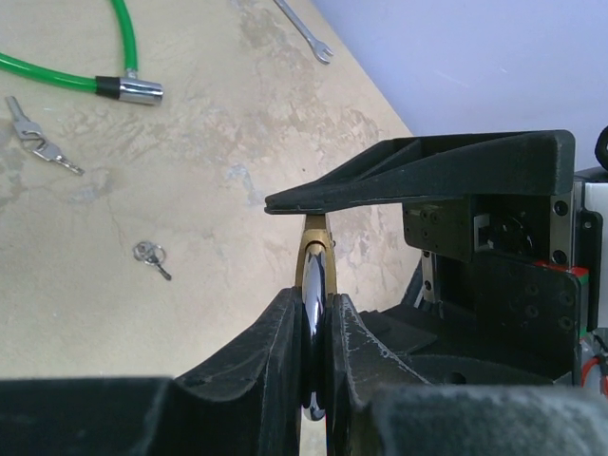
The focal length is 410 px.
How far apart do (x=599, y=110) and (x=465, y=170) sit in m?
0.601

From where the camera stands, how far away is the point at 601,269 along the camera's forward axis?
5.86 inches

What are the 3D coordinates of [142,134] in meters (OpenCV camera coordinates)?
(-0.160, -0.094, 0.423)

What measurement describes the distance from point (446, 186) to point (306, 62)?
20.04 inches

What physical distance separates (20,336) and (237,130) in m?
0.296

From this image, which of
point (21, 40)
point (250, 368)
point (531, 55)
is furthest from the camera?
point (531, 55)

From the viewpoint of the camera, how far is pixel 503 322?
0.179m

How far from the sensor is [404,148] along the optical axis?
19.8cm

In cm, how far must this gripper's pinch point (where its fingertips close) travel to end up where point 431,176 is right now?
6.6

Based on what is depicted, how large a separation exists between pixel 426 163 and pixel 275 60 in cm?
46.7

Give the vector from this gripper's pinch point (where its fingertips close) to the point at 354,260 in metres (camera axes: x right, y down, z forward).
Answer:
(0.063, 0.019, 0.395)

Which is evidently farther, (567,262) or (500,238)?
(500,238)

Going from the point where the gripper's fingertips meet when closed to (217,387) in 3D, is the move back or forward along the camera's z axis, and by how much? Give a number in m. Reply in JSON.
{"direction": "back", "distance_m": 0.085}

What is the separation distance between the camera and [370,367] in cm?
7.7

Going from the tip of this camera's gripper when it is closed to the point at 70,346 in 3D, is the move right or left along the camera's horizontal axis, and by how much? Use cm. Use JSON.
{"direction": "left", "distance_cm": 18.7}

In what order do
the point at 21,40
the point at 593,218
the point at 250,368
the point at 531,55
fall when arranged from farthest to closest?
the point at 531,55 > the point at 21,40 > the point at 593,218 > the point at 250,368

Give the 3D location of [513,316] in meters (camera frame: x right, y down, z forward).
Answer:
(0.093, 0.039, 0.174)

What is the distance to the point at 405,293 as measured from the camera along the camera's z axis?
1.916 ft

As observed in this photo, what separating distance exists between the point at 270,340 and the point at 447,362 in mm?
107

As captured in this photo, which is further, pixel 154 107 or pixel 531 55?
pixel 531 55

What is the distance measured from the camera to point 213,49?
51.0 centimetres

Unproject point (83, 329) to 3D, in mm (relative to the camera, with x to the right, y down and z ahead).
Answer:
(-176, 81, 342)

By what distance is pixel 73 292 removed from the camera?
346 mm

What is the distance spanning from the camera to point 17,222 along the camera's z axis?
33.9cm

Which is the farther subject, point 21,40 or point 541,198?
point 21,40

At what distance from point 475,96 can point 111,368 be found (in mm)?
647

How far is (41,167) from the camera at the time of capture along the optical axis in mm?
361
